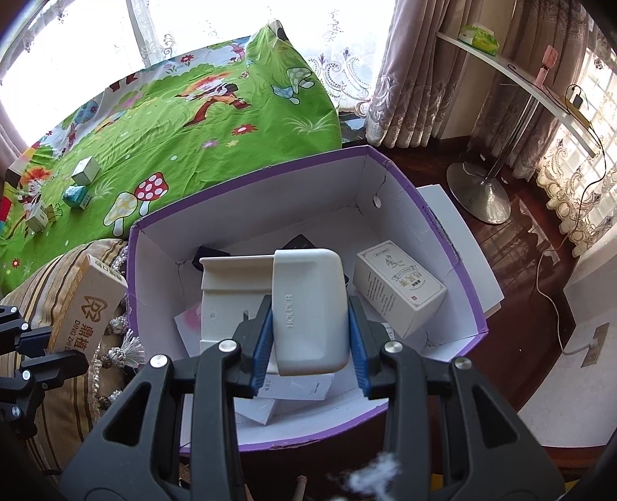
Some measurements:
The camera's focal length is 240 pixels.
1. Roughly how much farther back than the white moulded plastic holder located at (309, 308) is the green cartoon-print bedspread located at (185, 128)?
By about 21.3 cm.
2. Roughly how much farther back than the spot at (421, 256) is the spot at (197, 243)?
By about 4.8 cm.
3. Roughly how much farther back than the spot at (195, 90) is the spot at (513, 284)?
By about 41.1 cm.
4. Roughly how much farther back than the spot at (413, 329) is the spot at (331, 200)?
By about 10.6 cm.
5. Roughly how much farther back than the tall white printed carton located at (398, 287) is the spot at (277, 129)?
By about 6.8 cm.
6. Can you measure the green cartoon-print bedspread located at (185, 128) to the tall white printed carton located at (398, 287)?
About 38.1 cm.
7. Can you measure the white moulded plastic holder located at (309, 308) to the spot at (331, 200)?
Estimated: 24.0 cm.
